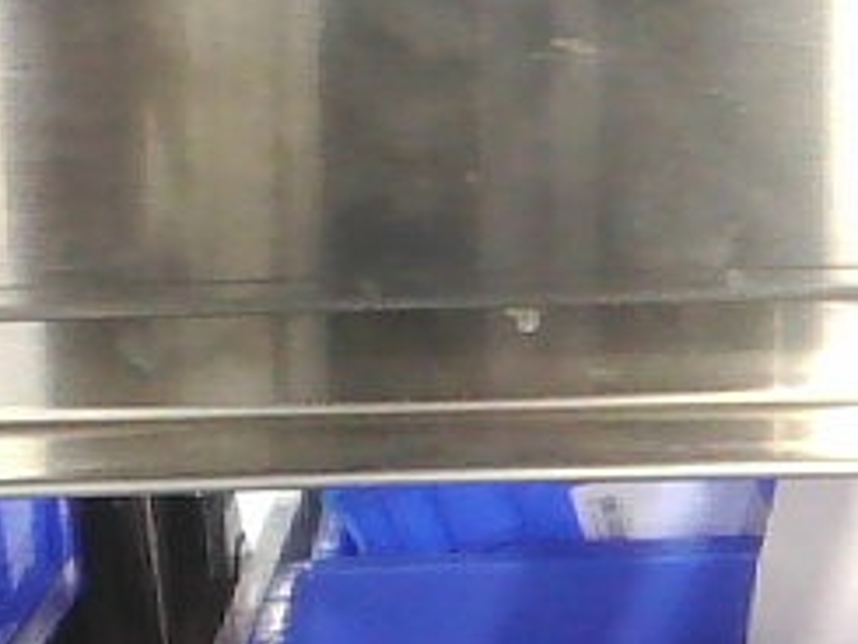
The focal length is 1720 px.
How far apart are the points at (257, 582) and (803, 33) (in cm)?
102.3
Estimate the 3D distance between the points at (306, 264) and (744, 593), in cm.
64.4
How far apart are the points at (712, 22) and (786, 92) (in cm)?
1.6
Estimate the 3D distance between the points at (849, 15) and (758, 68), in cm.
1.6
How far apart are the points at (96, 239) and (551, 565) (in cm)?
64.6
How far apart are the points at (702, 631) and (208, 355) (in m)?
0.621
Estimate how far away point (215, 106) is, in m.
0.264
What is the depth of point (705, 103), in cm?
26.7
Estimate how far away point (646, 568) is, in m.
0.889
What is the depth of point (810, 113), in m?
0.267
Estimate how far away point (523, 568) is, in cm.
89.0
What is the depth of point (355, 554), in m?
0.923
